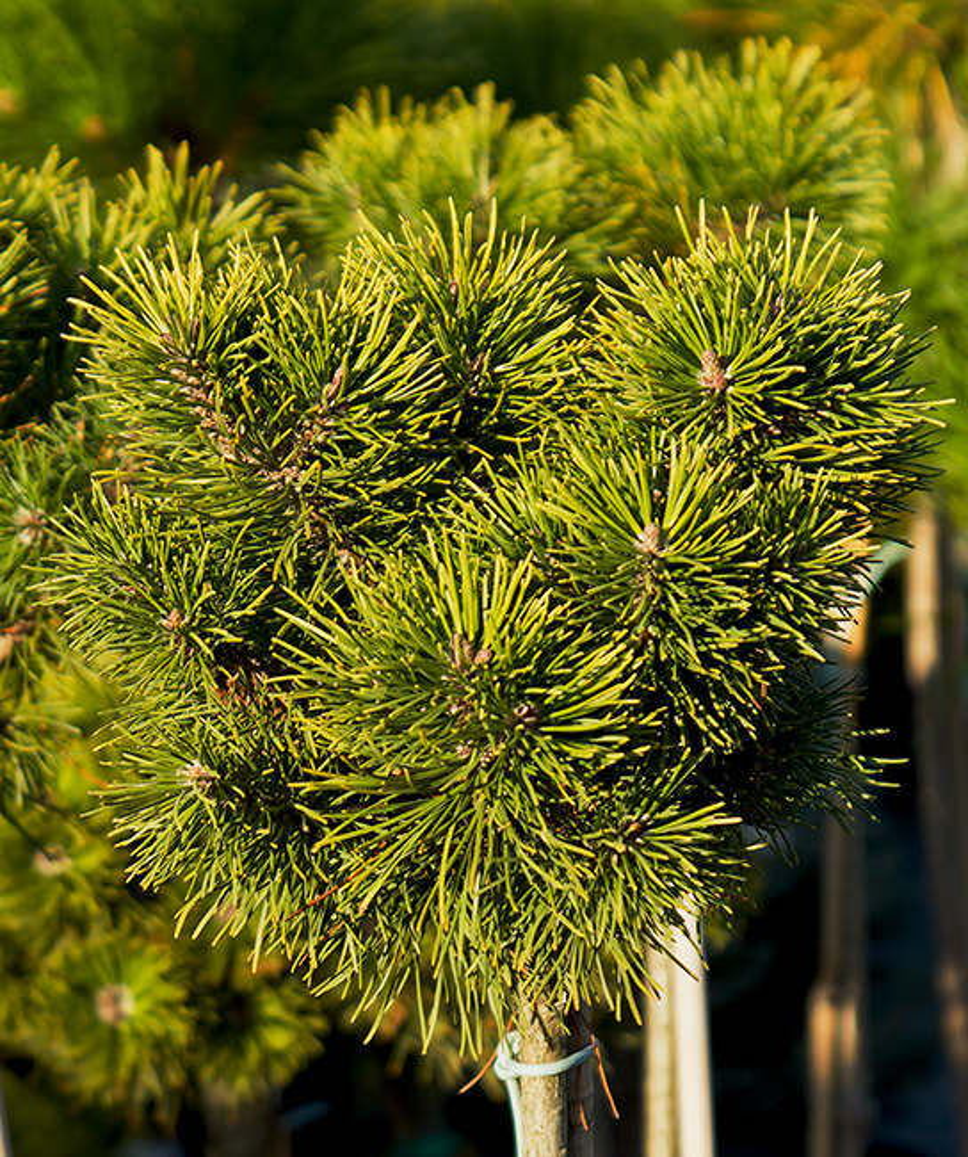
camera proximity the point at (520, 616) vs the tree trunk at (543, 1088)	point at (520, 616)
estimated 3D distance, the point at (520, 616) to the tree trunk at (543, 1088) (m)	0.169
camera range to the point at (422, 374) (m)	0.475
camera range to the point at (819, 180) (m)	0.651
the point at (96, 228) distance from viewpoint (m)	0.611
